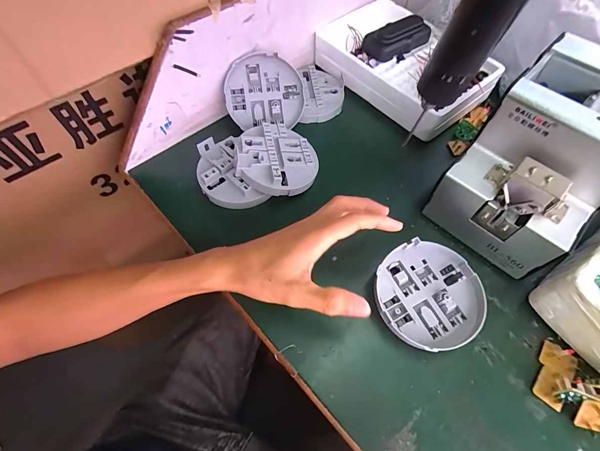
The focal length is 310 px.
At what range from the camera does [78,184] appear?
441mm

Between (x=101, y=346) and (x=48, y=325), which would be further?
(x=101, y=346)

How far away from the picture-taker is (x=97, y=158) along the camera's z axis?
43.4cm

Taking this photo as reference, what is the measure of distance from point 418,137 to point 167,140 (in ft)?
1.083

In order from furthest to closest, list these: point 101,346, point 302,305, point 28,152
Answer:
1. point 101,346
2. point 28,152
3. point 302,305

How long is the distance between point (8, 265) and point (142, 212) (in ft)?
0.594

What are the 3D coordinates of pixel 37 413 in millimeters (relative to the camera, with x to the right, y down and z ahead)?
(-765, 549, 917)

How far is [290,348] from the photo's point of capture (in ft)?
0.968

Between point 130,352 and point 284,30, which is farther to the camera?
point 130,352

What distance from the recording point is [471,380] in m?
0.280

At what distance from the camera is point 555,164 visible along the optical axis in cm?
28.0

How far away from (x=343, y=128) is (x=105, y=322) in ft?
1.219

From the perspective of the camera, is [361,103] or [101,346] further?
[101,346]

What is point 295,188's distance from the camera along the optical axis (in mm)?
359

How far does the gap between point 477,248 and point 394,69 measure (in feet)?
0.915

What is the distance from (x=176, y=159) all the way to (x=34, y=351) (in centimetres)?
25.5

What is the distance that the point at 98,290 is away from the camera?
0.286 metres

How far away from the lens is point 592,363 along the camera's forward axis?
0.276 metres

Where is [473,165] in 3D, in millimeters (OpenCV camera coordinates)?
(173, -60, 304)

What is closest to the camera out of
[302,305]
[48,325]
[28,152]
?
[302,305]

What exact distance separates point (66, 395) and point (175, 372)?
765mm

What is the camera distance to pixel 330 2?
45.8cm

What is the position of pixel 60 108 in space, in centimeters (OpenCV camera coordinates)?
(-28.3, -13.8, 36.9)
